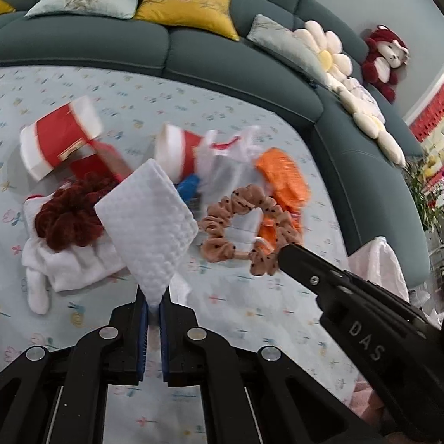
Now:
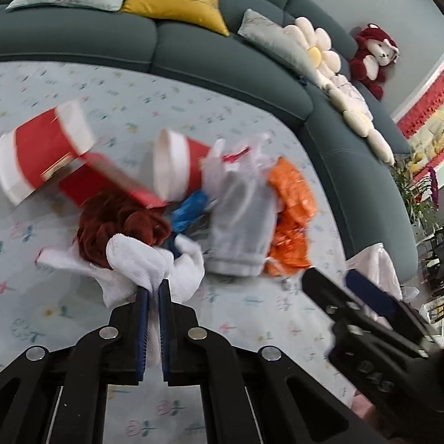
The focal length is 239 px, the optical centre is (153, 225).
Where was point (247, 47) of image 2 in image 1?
[257, 51]
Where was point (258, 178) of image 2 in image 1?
[247, 163]
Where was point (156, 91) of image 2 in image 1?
[163, 92]
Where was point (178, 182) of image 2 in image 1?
[173, 167]
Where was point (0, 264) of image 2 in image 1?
[17, 230]
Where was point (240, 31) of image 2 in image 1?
[249, 36]
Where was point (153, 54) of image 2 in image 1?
[165, 60]
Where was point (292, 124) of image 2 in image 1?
[301, 126]
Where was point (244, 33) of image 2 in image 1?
[253, 37]
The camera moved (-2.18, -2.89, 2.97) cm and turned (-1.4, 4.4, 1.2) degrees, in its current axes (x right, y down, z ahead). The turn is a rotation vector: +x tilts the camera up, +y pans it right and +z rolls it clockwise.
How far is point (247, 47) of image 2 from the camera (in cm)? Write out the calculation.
Same point in image 1: (257, 51)
Lens distortion: too large to triangulate
Estimated depth: about 71.6 cm
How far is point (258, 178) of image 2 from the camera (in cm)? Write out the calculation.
Same point in image 1: (247, 163)
Lens distortion: too large to triangulate
Estimated depth: about 21.2 cm
